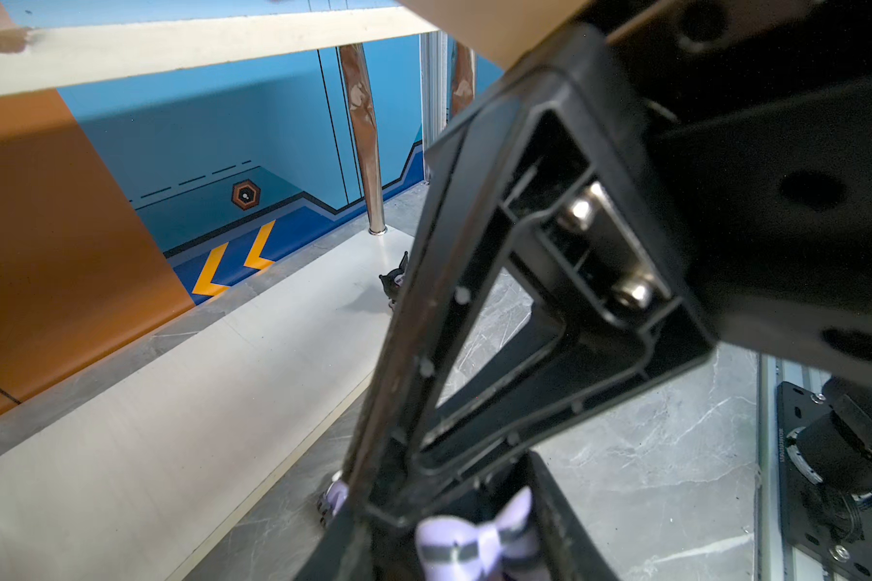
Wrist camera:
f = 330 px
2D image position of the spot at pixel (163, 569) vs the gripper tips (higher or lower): Lower
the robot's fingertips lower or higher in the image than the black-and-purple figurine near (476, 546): Higher
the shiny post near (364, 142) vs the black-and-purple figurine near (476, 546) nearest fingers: The black-and-purple figurine
